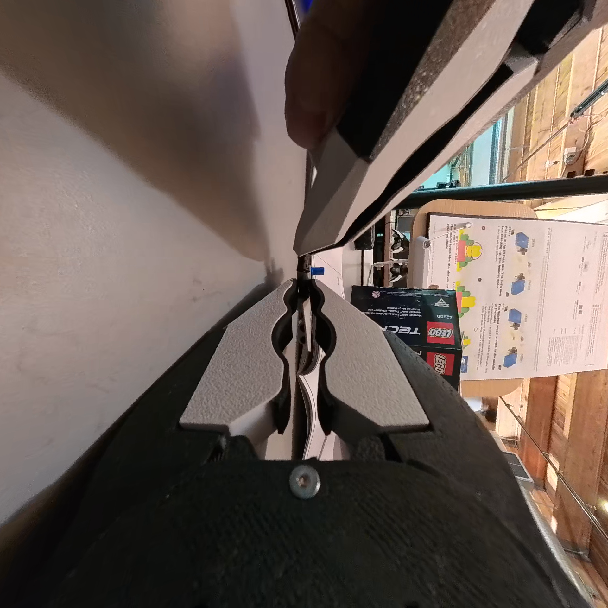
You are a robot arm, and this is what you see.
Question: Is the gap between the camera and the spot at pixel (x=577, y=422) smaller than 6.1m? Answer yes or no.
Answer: yes

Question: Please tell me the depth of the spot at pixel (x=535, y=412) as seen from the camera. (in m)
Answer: 4.612

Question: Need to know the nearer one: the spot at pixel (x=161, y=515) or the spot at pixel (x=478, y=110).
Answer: spot at pixel (x=161, y=515)

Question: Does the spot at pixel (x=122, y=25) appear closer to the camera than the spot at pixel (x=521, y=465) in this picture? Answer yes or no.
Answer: yes

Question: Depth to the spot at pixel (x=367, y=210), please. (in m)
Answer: 0.113

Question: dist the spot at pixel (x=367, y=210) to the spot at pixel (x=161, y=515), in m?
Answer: 0.117

